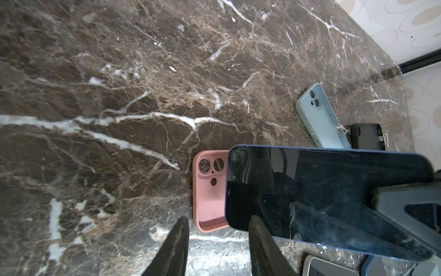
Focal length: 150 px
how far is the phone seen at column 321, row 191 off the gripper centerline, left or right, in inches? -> 3.2 in right
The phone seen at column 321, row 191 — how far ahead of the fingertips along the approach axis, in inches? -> 1.1 in
